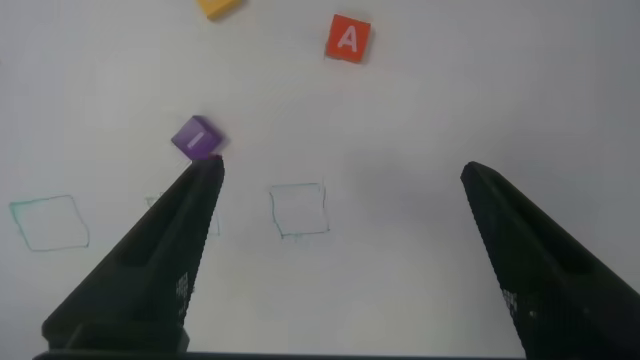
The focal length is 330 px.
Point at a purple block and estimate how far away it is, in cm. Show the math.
Position in the image: (198, 138)
Endpoints: (184, 153), (211, 126)
Span in the image = √((211 − 184)² + (153 − 126)²) = 38 px
Physical span ≈ 3.2 cm
Distance from the camera = focal length × physical span / span in the image = 330 × 3.2 / 38 = 27.8 cm
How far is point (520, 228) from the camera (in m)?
0.088
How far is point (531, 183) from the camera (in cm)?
30.2
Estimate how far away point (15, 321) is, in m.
0.315
